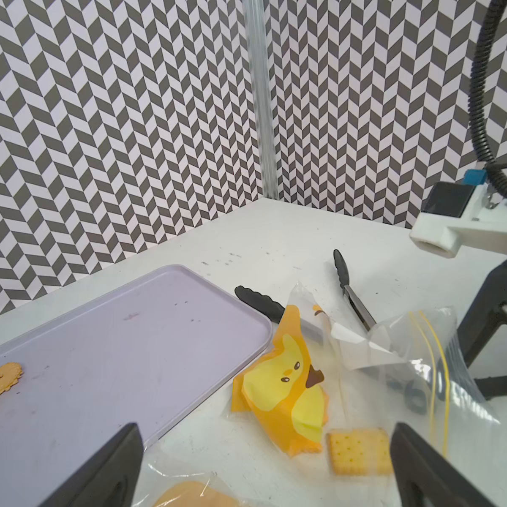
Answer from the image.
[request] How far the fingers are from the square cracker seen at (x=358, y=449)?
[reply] 6.9 in
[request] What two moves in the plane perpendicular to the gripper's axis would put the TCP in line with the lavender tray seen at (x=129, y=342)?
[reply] left by 6.0 in and down by 6.0 in
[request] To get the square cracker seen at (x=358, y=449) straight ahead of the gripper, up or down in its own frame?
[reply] down
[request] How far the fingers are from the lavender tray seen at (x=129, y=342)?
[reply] 12.1 in
